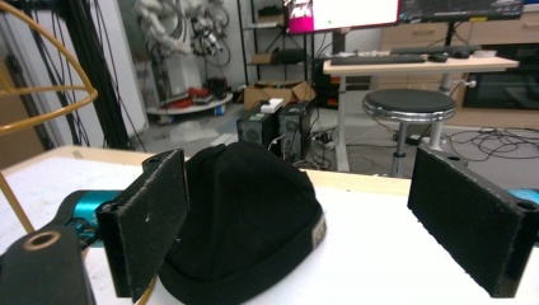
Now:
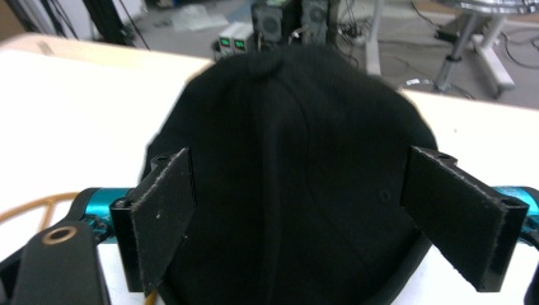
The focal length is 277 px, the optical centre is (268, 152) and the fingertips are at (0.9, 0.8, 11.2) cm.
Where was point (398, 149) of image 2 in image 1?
[288, 188]
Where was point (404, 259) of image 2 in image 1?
[289, 242]
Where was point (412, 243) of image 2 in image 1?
[294, 235]
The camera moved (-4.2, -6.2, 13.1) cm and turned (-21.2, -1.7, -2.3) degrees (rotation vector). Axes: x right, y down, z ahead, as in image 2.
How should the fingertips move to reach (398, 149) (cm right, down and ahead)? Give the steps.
Match in image 1: (288, 188)
Lens distortion: small
With the camera's turn undone = (288, 188) rotated by (21.2, 1.7, 2.3) degrees = (297, 85)
Disparity in x = 297 - 398 = -101 px
Pixels from centre = 297 - 268 = 29 px
Depth = (focal length · move right - pixels from centre · move ahead) / disparity = (277 · (-4.2) - 29 · 13.1) / (-101) = (-1163.4 - 379.9) / (-101) = -1543.3 / (-101) = 15.3 cm
Right of the camera = (x - centre x) · depth / focal length = (398 - 268) · 15.3 / 277 = 7.2 cm
Down from the camera = (y - centre y) · depth / focal length = (149 - 152) · 15.3 / 277 = -0.2 cm
Offset = (right, down, depth) - fingertips = (7.2, -0.2, 15.3) - (0.9, 0.8, 11.2) = (6.3, -1.0, 4.1) cm
If I closed now, would that point be between the fingertips? no
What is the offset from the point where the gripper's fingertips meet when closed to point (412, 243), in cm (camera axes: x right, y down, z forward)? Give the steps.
Match in image 1: (294, 235)
Lens distortion: small
With the camera's turn undone = (294, 235) rotated by (21.2, 1.7, 2.3) degrees = (300, 131)
Disparity in x = 300 - 412 = -112 px
Pixels from centre = 300 - 268 = 32 px
Depth = (focal length · move right - pixels from centre · move ahead) / disparity = (277 · (-4.2) - 32 · 13.1) / (-112) = (-1163.4 - 419.2) / (-112) = -1582.6 / (-112) = 14.1 cm
Right of the camera = (x - centre x) · depth / focal length = (412 - 268) · 14.1 / 277 = 7.3 cm
Down from the camera = (y - centre y) · depth / focal length = (243 - 152) · 14.1 / 277 = 4.6 cm
Offset = (right, down, depth) - fingertips = (7.3, 4.6, 14.1) - (0.9, 0.8, 11.2) = (6.4, 3.8, 2.9) cm
If I closed now, would that point be between the fingertips? no
